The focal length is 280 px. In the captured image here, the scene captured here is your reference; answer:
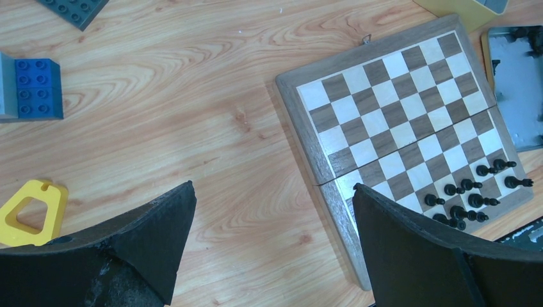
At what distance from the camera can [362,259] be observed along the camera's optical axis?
0.339m

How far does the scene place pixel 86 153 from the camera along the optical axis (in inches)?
12.39

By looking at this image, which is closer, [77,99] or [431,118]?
[77,99]

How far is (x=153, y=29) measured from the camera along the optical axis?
0.338 meters

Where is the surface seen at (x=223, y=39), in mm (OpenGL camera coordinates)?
(-67, 149, -353)

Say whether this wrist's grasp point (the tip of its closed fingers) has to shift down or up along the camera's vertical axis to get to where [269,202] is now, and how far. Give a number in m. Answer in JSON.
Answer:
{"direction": "down", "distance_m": 0.041}

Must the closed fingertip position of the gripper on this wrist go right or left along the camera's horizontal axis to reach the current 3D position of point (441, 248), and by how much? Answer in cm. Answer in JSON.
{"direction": "right", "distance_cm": 4.5}

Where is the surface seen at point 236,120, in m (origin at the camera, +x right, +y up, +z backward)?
(-0.050, 0.045, -0.348)

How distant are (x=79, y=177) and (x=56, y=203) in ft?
0.114

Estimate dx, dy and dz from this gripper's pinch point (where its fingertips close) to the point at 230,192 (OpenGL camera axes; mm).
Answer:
(-55, -28, -191)

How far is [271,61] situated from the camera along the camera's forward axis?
14.24 inches

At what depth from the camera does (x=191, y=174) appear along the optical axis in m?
0.334

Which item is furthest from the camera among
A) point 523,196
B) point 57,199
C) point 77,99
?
point 523,196

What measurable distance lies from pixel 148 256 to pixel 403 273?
0.284 ft

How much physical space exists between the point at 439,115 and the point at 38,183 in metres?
0.486

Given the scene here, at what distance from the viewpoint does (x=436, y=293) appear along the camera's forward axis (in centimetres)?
7.4

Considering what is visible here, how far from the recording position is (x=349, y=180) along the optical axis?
34.2 cm

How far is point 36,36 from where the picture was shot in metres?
0.314

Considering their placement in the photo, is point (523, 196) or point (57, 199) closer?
point (57, 199)

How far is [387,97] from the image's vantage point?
36.0 cm

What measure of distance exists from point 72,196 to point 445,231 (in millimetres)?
361

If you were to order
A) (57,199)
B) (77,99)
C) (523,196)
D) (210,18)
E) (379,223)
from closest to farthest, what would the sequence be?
1. (379,223)
2. (57,199)
3. (77,99)
4. (210,18)
5. (523,196)

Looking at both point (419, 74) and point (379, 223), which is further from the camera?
point (419, 74)

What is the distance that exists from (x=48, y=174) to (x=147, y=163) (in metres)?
0.105

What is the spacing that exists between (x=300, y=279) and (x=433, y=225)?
290 mm

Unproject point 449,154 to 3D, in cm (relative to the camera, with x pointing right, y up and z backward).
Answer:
(23.2, 0.2, -37.0)

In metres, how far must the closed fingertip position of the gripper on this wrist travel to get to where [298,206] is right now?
0.212
